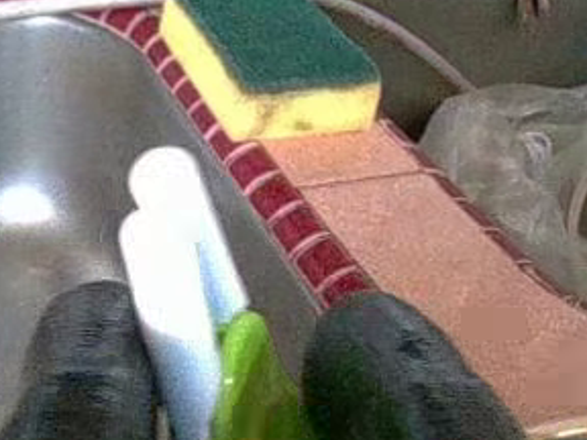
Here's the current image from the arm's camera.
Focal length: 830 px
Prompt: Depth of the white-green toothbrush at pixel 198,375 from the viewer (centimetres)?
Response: around 8.7 centimetres

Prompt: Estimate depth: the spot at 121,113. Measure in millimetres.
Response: around 428 millimetres

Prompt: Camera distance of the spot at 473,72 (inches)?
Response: around 24.2 inches

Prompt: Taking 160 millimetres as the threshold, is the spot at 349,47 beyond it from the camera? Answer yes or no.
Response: yes

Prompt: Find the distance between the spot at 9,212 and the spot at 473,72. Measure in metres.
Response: around 0.341 metres

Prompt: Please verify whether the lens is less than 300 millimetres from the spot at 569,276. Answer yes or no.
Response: no

